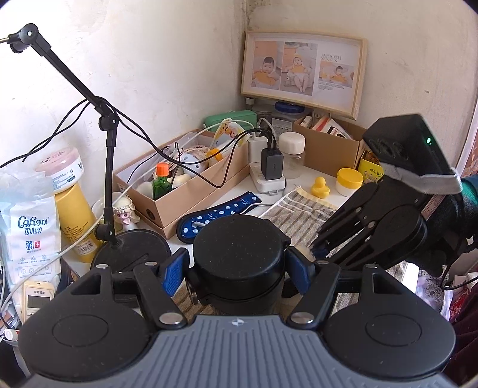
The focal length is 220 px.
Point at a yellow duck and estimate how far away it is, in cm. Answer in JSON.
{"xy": [320, 186], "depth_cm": 48.8}
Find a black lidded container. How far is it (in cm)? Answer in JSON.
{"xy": [239, 254], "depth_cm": 12.1}
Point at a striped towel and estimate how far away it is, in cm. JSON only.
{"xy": [302, 212], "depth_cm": 44.0}
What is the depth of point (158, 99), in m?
0.475
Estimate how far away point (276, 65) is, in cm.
57.7
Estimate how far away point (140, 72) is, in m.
0.405
